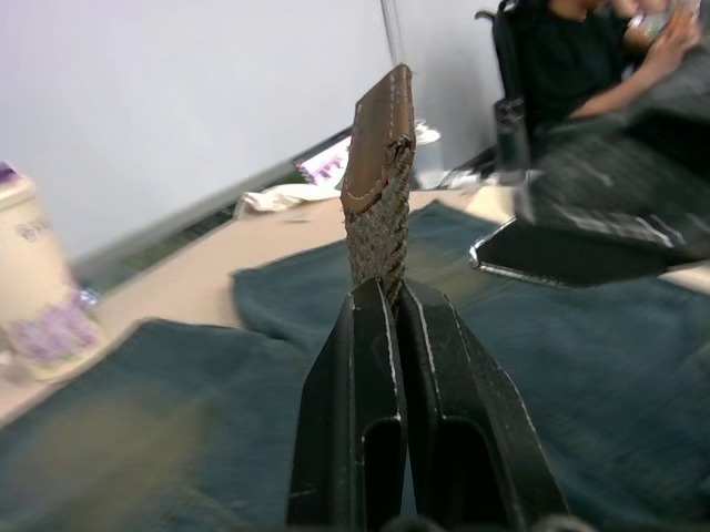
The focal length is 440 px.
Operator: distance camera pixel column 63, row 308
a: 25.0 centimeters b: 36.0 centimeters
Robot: b
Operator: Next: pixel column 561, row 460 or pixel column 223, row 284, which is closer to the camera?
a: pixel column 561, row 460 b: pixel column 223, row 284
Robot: a
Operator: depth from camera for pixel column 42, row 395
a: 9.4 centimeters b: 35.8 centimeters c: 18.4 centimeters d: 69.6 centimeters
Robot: b
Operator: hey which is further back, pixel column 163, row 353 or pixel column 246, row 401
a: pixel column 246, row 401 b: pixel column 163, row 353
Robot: b
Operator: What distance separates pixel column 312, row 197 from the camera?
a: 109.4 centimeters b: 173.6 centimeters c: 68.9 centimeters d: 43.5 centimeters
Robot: c
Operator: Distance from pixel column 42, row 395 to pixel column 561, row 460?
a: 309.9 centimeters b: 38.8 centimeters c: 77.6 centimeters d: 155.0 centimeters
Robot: b
